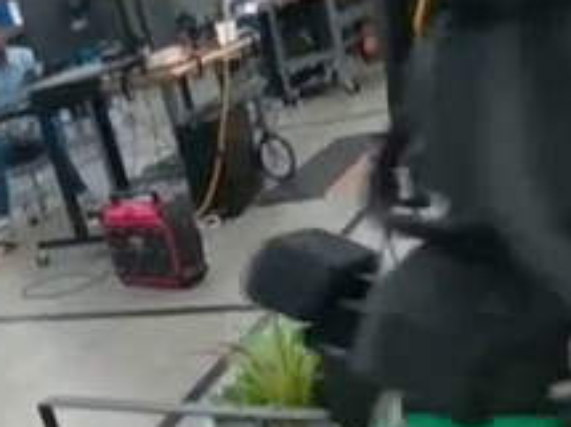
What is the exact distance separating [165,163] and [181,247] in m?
1.340

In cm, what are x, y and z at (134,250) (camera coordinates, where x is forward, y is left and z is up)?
(411.2, 73.4, -18.2)

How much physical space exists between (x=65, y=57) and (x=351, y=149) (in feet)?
6.175

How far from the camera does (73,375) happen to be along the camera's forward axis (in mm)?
3321

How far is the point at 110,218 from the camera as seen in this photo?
415.9cm

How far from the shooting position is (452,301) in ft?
0.867

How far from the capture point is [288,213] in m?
4.602

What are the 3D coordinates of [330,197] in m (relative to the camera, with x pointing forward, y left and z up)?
(4.689, -0.229, 0.075)

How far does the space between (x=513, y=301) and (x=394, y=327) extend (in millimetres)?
36

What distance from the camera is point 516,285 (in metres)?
0.262

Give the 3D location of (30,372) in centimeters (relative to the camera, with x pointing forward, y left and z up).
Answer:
(341.3, 104.9, -65.3)

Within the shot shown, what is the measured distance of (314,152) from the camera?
5.579 metres

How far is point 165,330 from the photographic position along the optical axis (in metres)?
3.538

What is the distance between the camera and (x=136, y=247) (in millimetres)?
4089

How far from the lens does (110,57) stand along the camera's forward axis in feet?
15.123
